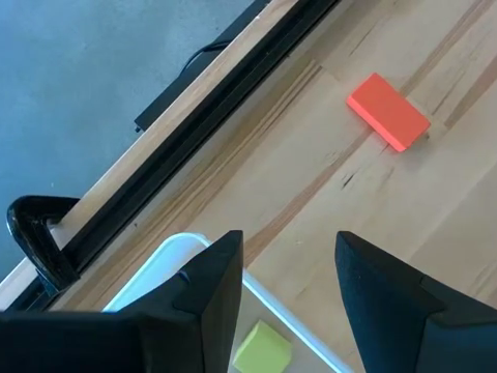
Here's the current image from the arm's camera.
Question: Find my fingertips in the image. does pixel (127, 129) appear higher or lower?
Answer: higher

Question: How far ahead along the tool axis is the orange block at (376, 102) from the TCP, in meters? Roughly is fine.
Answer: 0.17

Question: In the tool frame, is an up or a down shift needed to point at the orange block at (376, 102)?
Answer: up

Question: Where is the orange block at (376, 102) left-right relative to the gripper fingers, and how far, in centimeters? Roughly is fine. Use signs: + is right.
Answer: 8

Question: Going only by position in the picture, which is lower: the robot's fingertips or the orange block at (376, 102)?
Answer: the robot's fingertips

